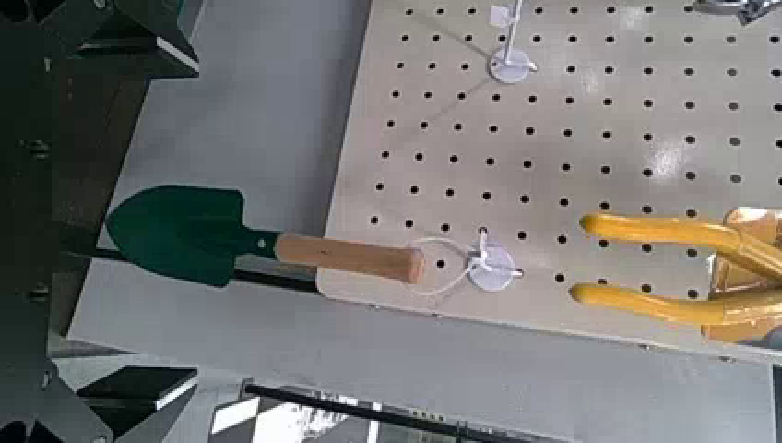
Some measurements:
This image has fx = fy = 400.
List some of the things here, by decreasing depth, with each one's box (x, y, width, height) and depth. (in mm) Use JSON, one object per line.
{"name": "white pegboard hook", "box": [489, 0, 48, 83], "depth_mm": 334}
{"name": "beige pegboard", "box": [317, 0, 465, 353], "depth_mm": 311}
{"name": "yellow handled pruning shears", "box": [570, 214, 212, 111], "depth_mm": 190}

